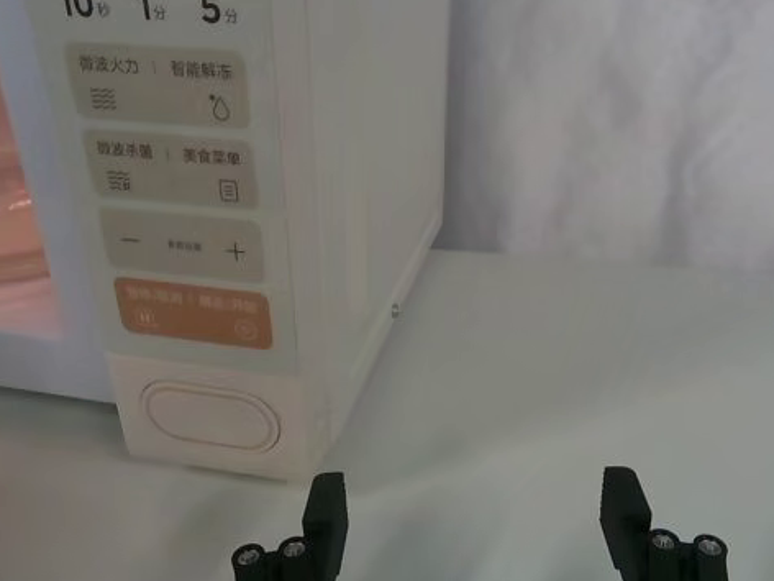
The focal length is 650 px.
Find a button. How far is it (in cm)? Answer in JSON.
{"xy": [210, 420], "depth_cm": 25.1}
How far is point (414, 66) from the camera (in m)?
0.345
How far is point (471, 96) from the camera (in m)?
0.521
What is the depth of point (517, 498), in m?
0.275
